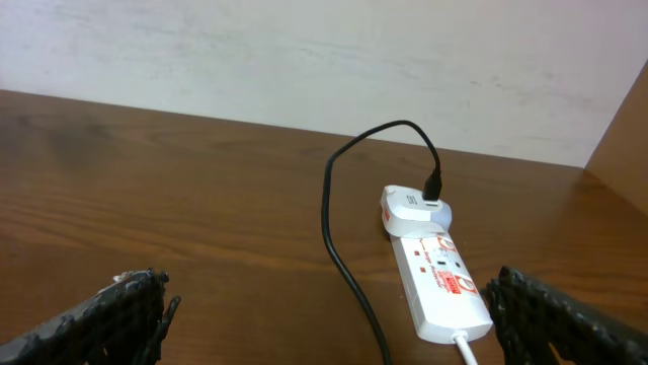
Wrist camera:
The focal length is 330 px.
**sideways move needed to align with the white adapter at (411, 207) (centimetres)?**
9.2 cm to the right, roughly.

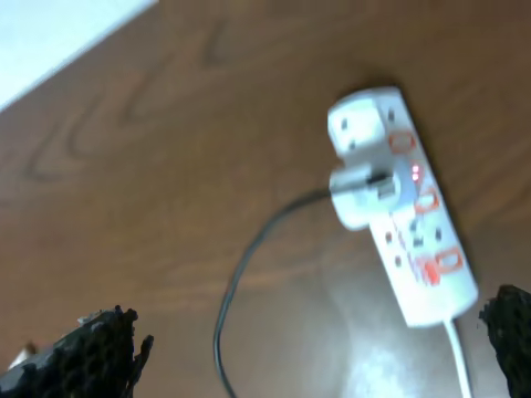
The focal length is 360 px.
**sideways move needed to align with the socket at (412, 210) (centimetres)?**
9.6 cm to the right, roughly.

